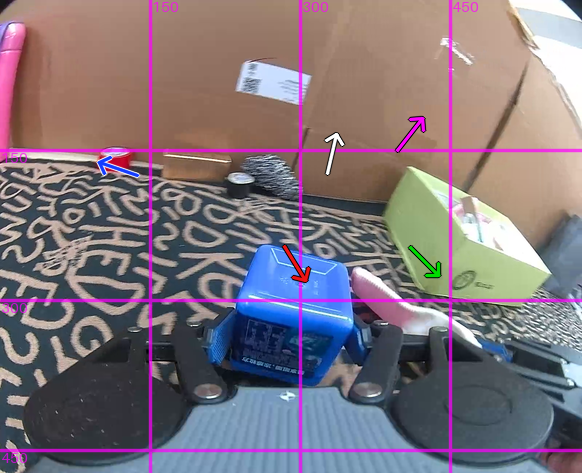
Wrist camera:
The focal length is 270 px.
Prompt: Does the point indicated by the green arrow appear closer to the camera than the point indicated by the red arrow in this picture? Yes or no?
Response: no

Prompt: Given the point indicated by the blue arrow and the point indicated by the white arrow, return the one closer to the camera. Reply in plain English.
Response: From the camera's viewpoint, the closer of the point indicated by the blue arrow and the point indicated by the white arrow is the point indicated by the blue arrow.

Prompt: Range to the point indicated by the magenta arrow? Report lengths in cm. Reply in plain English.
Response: The camera is separated from the point indicated by the magenta arrow by 32.8 centimeters.

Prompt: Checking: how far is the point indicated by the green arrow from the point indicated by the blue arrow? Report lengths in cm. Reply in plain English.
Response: distance from the point indicated by the green arrow to the point indicated by the blue arrow is roughly 41.6 centimeters

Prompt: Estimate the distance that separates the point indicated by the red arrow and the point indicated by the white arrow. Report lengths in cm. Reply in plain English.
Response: A straight line from the point indicated by the red arrow to the point indicated by the white arrow would be 27.1 centimeters long.

